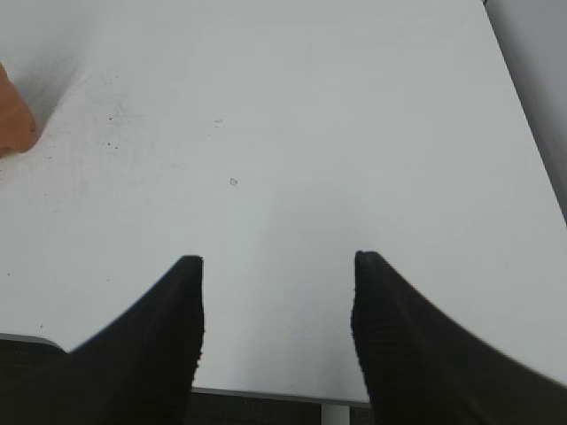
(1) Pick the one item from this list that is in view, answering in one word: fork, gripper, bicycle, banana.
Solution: Gripper
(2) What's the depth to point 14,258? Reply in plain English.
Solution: 14.0 inches or so.
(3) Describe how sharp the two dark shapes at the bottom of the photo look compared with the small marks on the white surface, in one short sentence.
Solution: The dark shapes are blurry, while the small marks look sharper.
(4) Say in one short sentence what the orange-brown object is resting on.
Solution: The orange-brown object is on a white tabletop.
